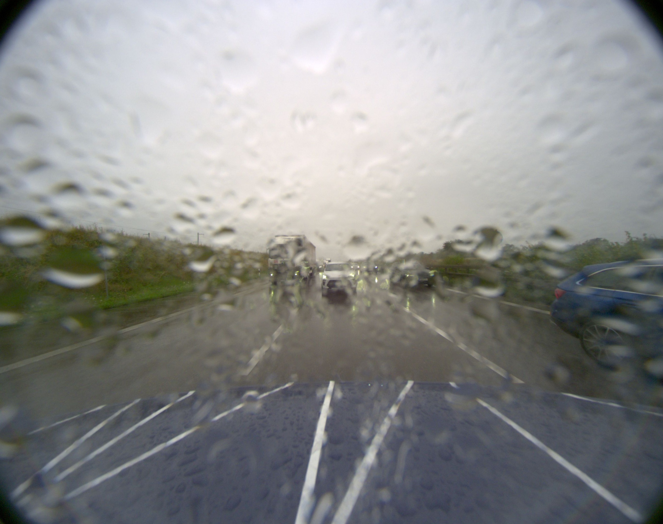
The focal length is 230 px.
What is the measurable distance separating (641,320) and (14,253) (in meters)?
20.6

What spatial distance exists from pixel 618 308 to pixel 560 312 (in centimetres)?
74

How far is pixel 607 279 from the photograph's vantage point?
3.26 metres

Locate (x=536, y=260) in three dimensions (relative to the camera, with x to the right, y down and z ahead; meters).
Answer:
(7.26, -0.13, 8.31)

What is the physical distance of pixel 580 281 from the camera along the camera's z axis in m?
3.62

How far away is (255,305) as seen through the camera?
941cm

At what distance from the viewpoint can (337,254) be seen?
1235 centimetres

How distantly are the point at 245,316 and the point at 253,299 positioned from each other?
3.78m

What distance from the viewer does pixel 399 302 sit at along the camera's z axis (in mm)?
9109

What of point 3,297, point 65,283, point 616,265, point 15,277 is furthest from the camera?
point 65,283

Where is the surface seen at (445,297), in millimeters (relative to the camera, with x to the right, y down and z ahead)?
(5038, 1449, 10368)

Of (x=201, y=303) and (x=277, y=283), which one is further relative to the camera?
(x=277, y=283)

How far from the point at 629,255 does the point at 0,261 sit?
22124 mm

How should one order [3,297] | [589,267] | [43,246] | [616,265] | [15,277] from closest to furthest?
[616,265], [589,267], [3,297], [15,277], [43,246]

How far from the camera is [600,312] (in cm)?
319

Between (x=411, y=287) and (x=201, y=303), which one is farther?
(x=411, y=287)

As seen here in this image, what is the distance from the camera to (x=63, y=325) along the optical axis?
7.63 metres

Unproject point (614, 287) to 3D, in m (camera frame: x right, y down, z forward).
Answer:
(3.99, 0.32, 3.31)

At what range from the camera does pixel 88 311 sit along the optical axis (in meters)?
8.49

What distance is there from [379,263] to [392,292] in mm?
29326

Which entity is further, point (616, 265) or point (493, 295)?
point (493, 295)

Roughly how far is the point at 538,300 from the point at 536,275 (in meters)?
5.51

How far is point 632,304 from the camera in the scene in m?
3.36
